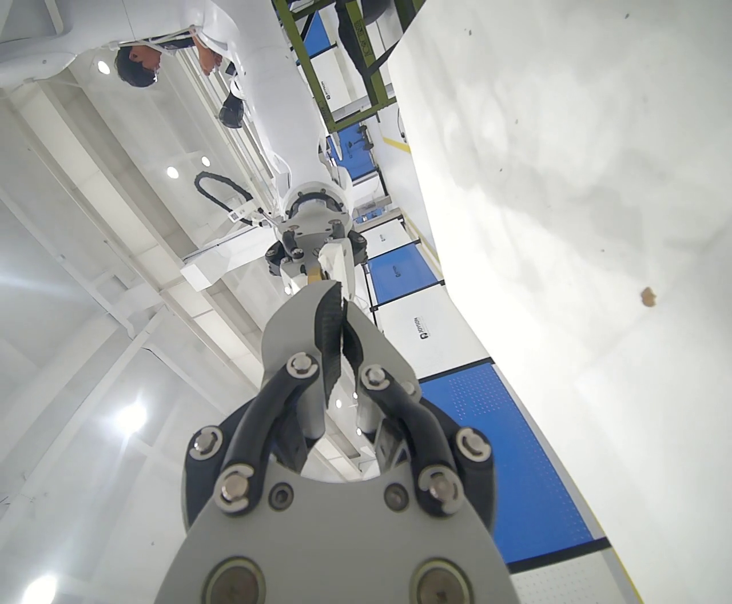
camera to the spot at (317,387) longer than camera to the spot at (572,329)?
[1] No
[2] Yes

[1] No

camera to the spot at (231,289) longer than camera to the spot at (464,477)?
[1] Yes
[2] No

[1] Yes

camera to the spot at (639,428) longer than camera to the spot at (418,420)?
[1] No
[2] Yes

[2] Yes

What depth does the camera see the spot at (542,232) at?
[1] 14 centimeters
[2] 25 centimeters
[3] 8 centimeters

[2] 25 centimeters

